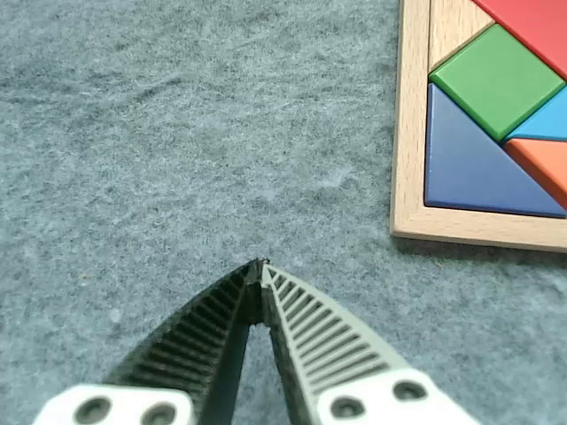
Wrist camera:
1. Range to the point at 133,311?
14.4 centimetres
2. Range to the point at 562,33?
15.2 centimetres
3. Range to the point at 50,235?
15.5 centimetres
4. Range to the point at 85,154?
16.3 centimetres
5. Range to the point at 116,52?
17.3 centimetres
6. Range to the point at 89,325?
14.4 centimetres
